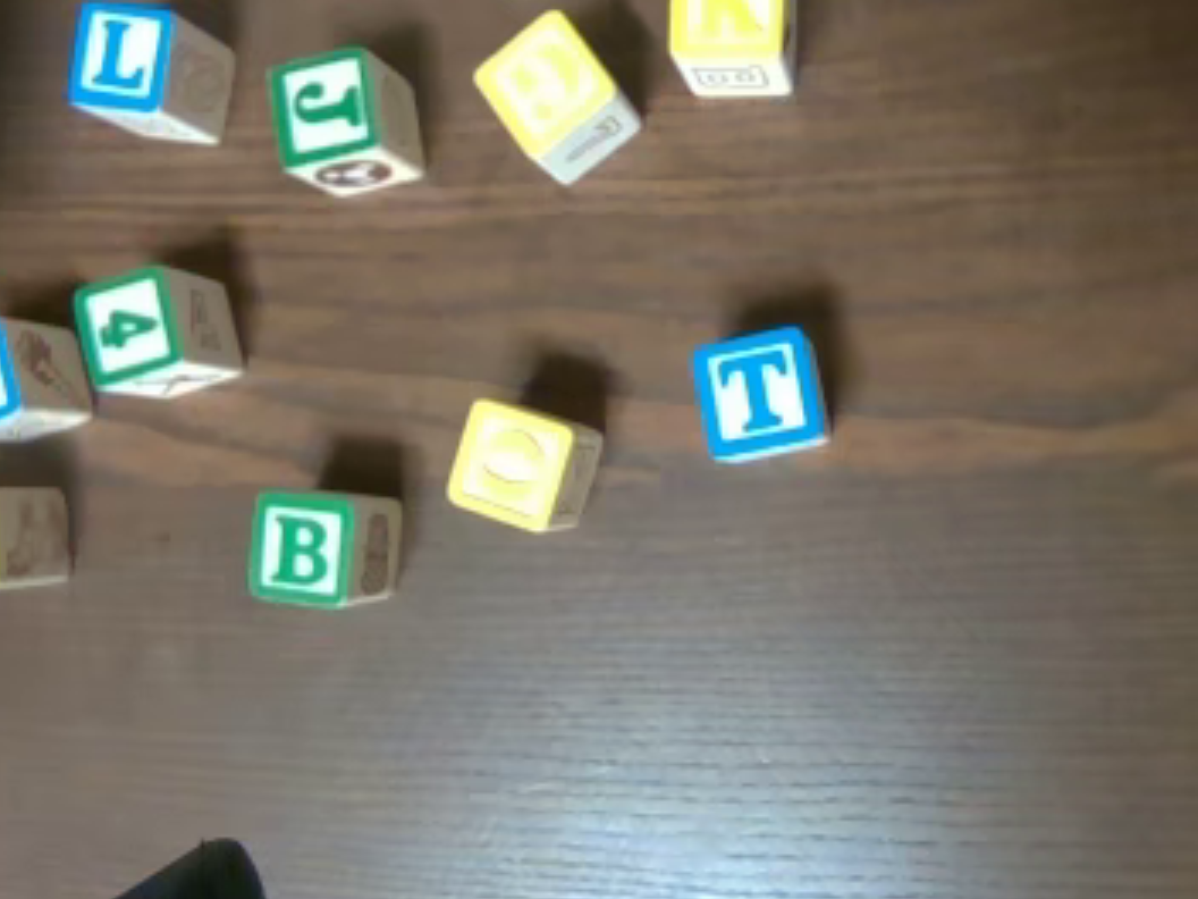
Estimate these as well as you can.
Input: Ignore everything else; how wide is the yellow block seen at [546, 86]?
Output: 0.029 meters.
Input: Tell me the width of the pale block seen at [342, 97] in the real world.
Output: 0.040 meters.
